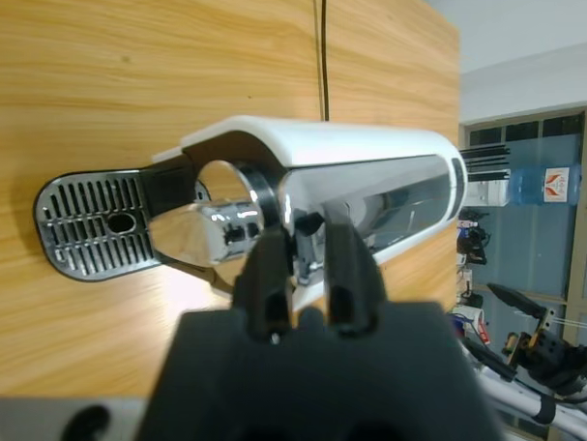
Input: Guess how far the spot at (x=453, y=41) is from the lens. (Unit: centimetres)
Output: About 78.5 cm
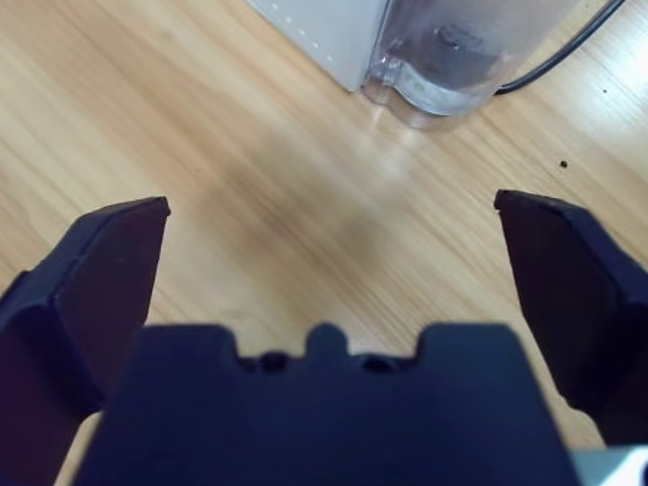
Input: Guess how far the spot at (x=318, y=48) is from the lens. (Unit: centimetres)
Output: About 27.0 cm
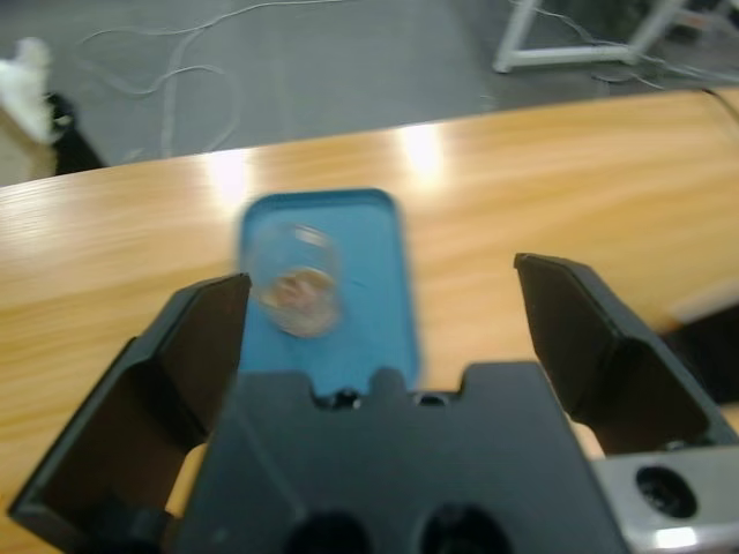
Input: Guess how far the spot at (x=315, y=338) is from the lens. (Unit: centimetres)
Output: About 31.7 cm
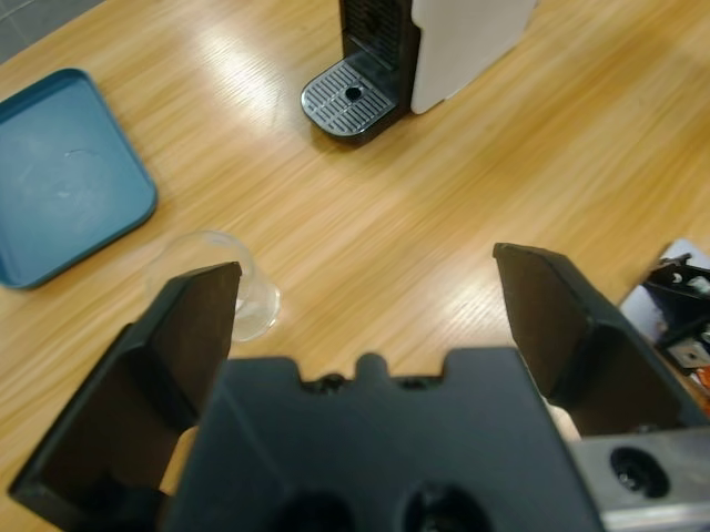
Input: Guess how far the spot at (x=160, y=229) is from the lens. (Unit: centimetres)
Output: About 32.3 cm
